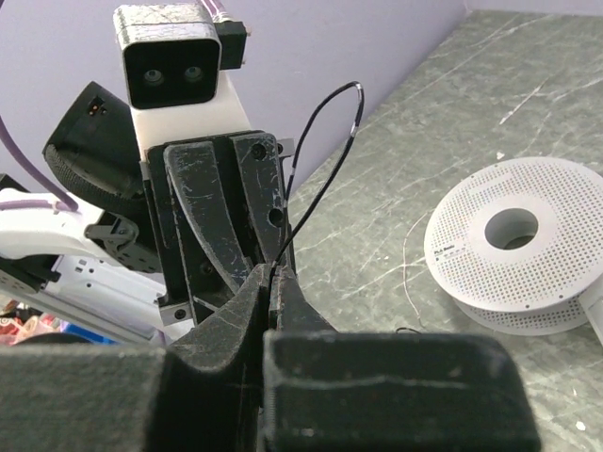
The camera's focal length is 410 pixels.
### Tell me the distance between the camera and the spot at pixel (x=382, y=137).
31.2 inches

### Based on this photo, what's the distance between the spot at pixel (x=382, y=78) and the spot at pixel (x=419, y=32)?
4.7 inches

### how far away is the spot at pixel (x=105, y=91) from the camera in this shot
9.6 inches

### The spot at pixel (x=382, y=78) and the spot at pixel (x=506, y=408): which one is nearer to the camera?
The spot at pixel (x=506, y=408)

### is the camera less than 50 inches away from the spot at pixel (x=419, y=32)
Yes

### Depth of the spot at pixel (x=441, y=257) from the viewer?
19.3 inches

